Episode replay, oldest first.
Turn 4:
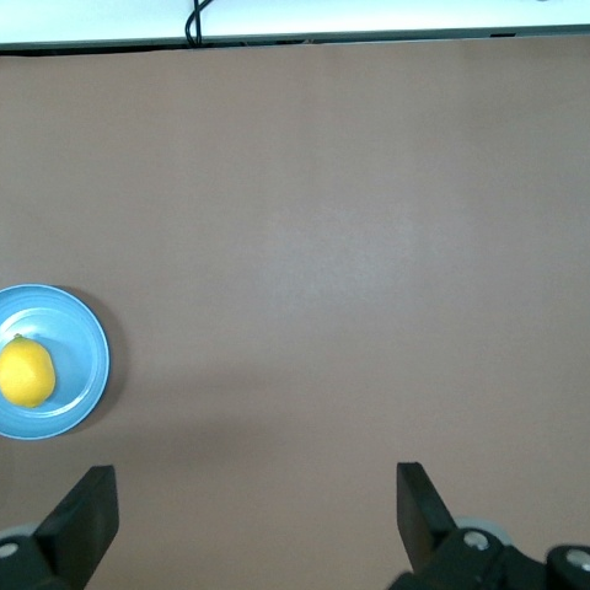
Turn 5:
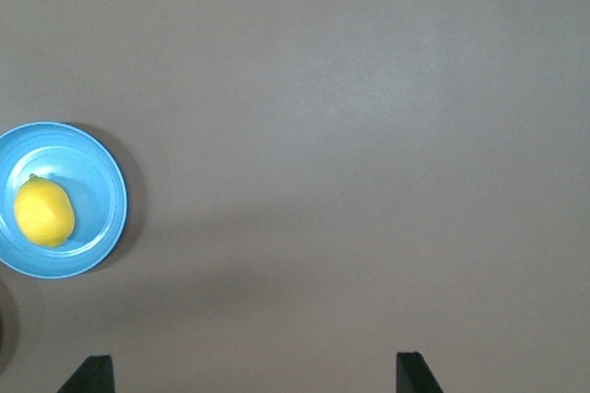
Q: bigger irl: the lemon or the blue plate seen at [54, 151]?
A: the blue plate
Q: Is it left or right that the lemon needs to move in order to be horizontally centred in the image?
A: right
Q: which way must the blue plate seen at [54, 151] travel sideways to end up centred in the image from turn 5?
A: right
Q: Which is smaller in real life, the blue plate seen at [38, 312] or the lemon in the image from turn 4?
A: the lemon
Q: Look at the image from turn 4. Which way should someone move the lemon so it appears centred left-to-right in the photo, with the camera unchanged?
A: right
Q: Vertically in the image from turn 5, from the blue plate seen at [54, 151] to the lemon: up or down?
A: down
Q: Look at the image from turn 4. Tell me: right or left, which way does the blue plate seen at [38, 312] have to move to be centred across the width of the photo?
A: right
